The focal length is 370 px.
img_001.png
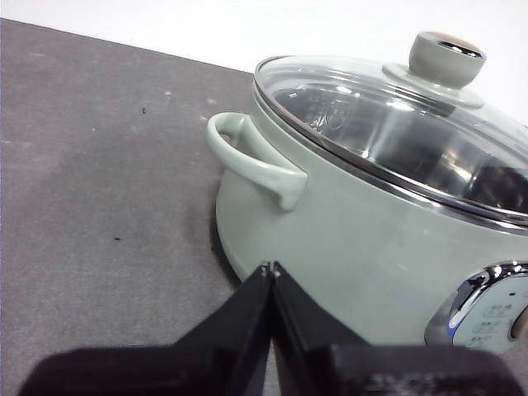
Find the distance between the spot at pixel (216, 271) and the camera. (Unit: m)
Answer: 0.296
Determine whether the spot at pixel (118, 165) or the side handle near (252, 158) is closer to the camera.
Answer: side handle near (252, 158)
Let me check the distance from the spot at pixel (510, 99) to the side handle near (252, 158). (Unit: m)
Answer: 0.906
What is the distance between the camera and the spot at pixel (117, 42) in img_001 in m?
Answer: 0.679
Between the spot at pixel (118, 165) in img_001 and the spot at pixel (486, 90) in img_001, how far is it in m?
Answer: 0.831
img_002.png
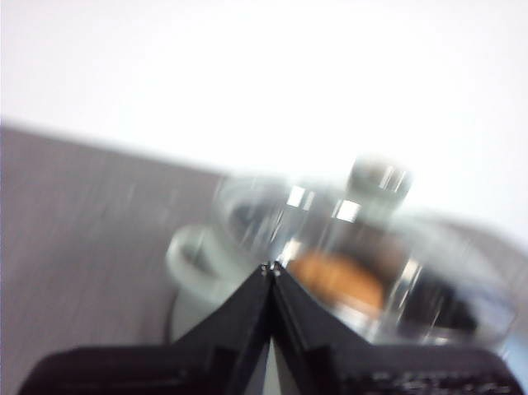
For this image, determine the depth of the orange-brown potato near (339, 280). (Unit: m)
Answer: 0.343
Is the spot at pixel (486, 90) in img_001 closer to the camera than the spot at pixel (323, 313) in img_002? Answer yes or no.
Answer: No
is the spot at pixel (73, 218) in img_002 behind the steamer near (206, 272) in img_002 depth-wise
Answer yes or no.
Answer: Yes
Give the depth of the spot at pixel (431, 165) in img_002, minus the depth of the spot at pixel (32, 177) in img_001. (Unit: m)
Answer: 0.593
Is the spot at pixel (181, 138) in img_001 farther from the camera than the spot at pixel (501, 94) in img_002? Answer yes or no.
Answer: No
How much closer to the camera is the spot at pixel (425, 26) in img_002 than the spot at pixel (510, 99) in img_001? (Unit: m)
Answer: 0.119
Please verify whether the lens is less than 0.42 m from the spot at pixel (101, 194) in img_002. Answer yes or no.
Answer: No
